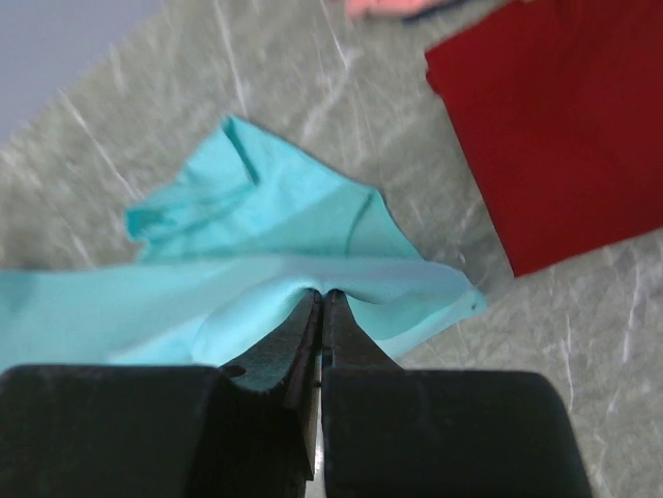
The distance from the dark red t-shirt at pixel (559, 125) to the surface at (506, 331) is 18.1 centimeters.
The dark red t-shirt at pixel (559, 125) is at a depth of 33.4 centimeters.
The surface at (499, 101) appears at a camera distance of 34.7 centimeters.
